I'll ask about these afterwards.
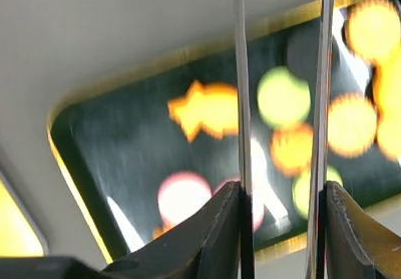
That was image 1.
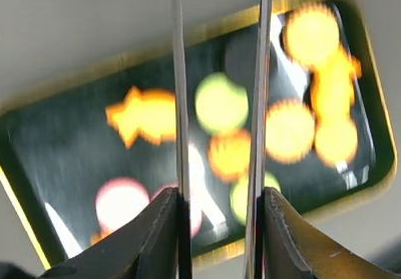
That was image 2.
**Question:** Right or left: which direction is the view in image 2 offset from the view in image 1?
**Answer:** right

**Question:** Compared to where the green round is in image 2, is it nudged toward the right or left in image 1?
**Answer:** right

